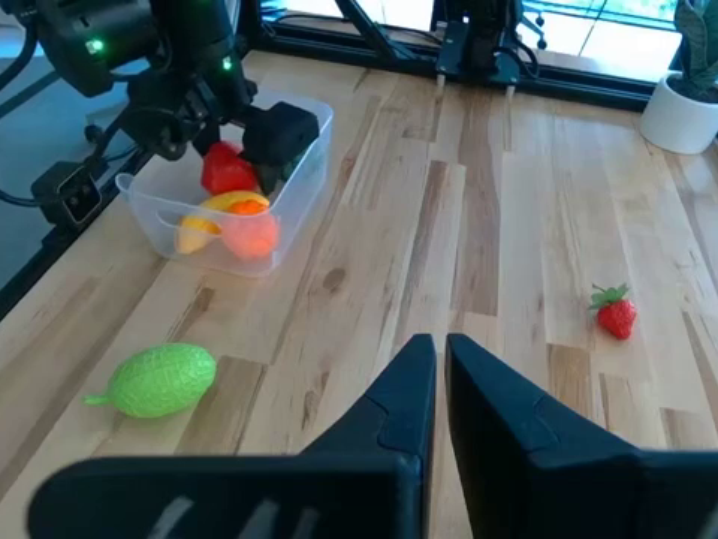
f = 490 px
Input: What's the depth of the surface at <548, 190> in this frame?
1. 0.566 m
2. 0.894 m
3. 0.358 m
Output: 1
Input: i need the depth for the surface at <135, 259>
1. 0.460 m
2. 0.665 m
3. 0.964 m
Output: 1
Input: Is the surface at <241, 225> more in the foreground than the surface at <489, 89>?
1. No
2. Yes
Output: 2
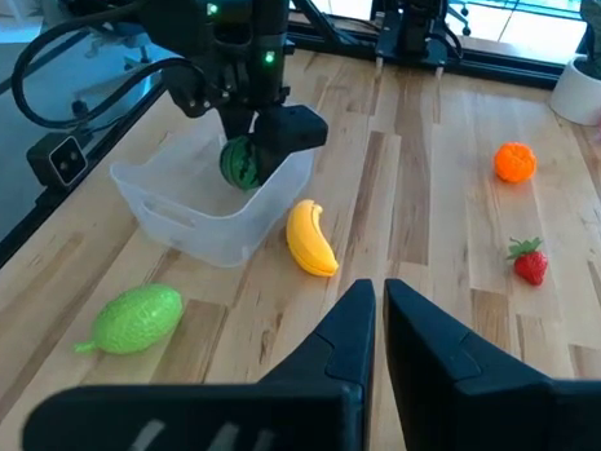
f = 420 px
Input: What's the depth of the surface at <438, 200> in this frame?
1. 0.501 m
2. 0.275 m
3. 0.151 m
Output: 1
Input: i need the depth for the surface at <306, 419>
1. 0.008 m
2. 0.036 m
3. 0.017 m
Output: 2
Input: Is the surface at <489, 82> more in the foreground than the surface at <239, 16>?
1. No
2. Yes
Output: 1
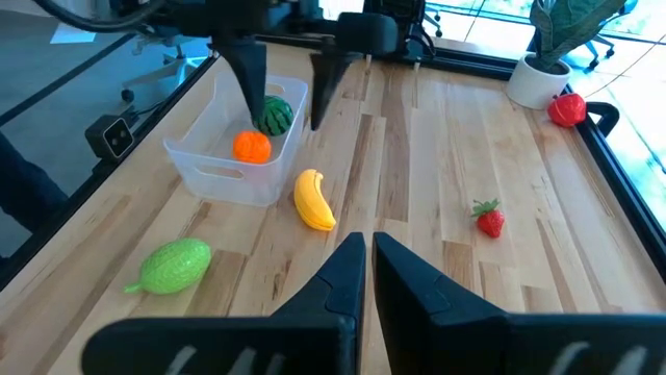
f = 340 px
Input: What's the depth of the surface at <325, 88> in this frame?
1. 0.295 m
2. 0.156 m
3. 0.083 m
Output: 1
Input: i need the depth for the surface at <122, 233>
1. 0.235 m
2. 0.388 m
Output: 2
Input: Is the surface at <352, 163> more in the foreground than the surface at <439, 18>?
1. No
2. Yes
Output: 2
